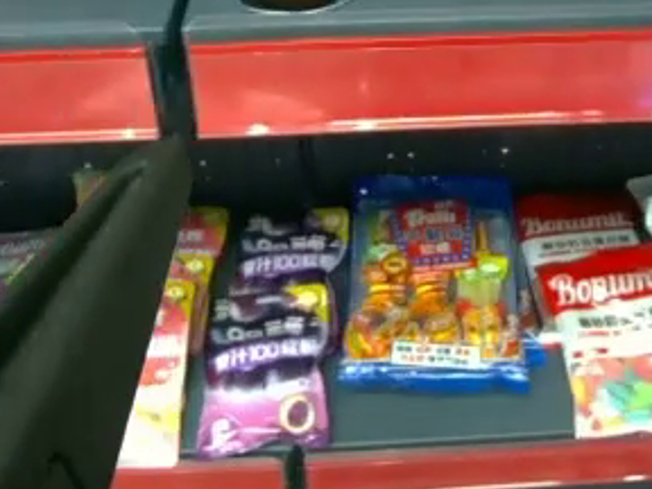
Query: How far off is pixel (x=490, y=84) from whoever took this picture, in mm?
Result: Maybe 305 mm.
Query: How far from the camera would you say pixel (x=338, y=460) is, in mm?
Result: I'd estimate 620 mm.
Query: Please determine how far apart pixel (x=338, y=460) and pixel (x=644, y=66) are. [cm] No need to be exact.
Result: approx 43 cm
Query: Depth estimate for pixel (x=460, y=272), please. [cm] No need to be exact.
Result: It's 67 cm away.
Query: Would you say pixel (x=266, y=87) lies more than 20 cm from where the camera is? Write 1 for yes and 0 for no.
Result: 1
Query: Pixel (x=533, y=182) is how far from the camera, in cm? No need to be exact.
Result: 76 cm from the camera.
